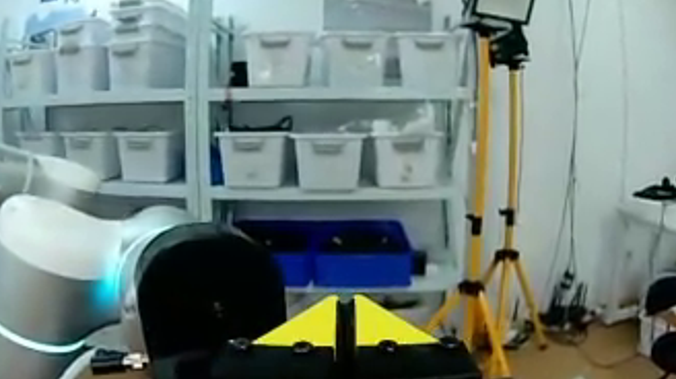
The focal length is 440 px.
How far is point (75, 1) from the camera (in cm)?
222.6
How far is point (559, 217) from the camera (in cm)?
238.0
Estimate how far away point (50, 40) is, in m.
2.192
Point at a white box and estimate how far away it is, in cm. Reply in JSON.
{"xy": [328, 157], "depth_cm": 171.5}
